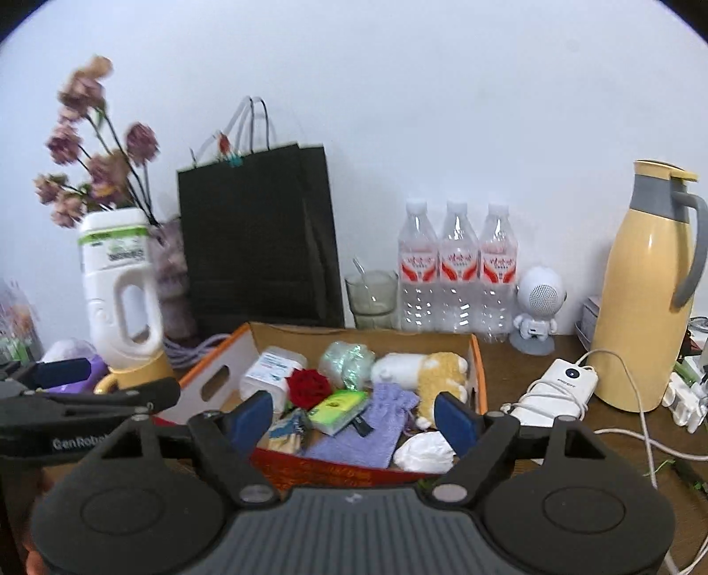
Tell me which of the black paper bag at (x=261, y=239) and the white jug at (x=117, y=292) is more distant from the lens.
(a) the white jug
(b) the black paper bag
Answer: (b)
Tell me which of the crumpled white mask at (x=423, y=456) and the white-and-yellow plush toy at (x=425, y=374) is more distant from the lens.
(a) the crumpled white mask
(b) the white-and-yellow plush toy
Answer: (b)
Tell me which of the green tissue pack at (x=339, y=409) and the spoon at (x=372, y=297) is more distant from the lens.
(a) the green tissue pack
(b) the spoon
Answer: (b)
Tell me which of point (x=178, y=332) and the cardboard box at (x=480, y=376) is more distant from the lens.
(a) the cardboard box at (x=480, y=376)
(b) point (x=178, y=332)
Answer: (b)
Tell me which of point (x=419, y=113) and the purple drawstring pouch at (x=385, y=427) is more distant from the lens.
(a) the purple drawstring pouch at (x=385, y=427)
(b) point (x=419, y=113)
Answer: (b)
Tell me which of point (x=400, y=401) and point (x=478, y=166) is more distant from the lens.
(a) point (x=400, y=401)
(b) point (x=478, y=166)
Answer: (b)
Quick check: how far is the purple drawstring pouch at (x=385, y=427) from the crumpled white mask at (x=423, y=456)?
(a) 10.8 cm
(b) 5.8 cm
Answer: (b)
